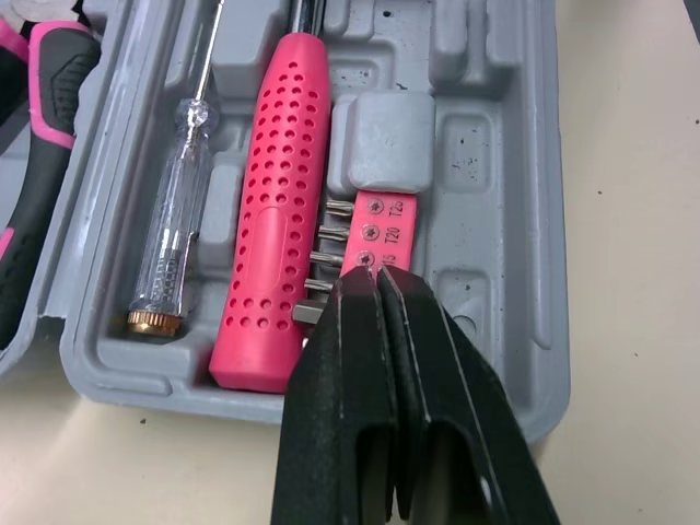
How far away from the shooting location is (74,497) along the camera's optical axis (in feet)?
0.367

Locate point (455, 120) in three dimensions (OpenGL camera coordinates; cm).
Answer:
(3.0, 4.0, -12.2)

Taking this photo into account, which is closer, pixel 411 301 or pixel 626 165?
pixel 411 301

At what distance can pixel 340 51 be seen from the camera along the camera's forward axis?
132 mm

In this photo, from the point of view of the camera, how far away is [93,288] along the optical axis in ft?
0.323

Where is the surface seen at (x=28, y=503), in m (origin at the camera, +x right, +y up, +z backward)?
(-0.086, -0.065, -0.113)

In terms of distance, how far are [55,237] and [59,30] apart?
64mm

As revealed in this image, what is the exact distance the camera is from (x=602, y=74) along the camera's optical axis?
123 millimetres

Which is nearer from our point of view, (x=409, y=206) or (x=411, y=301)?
(x=411, y=301)

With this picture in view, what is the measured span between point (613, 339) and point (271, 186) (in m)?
0.091

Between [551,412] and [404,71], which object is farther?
[404,71]

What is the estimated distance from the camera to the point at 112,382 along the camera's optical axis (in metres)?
0.095

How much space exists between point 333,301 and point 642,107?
0.347 ft

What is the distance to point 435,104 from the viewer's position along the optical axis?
0.118m

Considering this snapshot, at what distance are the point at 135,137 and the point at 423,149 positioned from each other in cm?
7.4

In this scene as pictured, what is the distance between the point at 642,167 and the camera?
11.5 cm

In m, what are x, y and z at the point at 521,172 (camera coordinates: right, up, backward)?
(0.043, 0.022, -0.109)

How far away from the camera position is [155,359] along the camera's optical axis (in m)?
0.097

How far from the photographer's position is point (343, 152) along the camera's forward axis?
116 mm

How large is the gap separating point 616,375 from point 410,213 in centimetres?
6.2

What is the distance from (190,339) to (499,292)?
77mm
